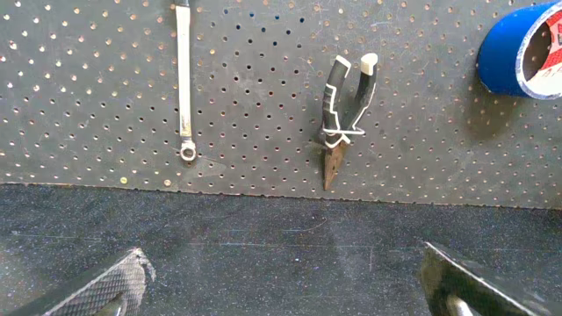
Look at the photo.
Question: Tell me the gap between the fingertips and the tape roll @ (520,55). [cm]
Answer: 32.9cm

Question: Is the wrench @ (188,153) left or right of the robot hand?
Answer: left

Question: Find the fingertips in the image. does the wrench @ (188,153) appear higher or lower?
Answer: higher

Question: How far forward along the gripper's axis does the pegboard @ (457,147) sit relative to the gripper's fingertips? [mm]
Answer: 267mm

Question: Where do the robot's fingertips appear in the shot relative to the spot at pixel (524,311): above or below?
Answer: above

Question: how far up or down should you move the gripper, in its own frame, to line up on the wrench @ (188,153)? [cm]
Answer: 7.1cm down

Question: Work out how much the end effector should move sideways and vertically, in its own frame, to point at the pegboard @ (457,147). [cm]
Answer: 21.3cm right, then 7.2cm down

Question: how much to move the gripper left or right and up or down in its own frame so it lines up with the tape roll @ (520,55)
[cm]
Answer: 22.5cm right, then 4.1cm up

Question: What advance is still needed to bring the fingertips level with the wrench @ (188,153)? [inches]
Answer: 9.0in

